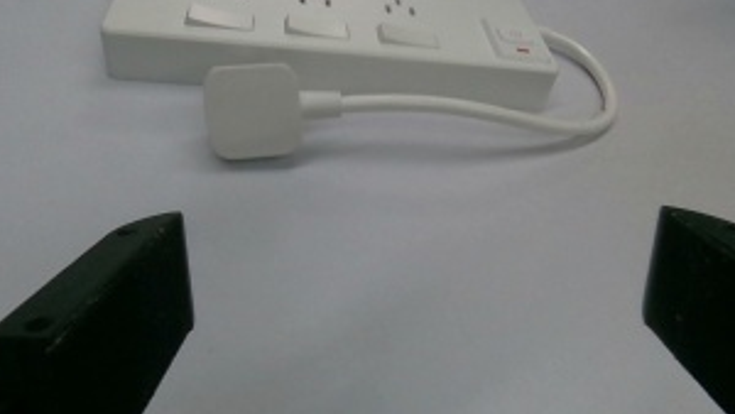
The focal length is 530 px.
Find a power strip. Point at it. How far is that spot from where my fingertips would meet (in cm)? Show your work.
Where the fingertips would meet: at (408, 238), depth ≈ 11.4 cm
Power strip: at (376, 33), depth ≈ 25.5 cm
Ahead = object depth - fingertip depth = 25.5 - 11.4 = 14.1 cm
Right of the fingertips ≈ -0.3 cm
Down from the fingertips ≈ -8.9 cm
Straight-line distance = sqrt(ahead^2 + right^2 + down^2) = sqrt(14.1^2 + (-0.3)^2 + (-8.9)^2) = 16.7 cm
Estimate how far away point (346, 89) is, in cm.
25.4
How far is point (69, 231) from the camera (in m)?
0.183
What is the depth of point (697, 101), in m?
0.310
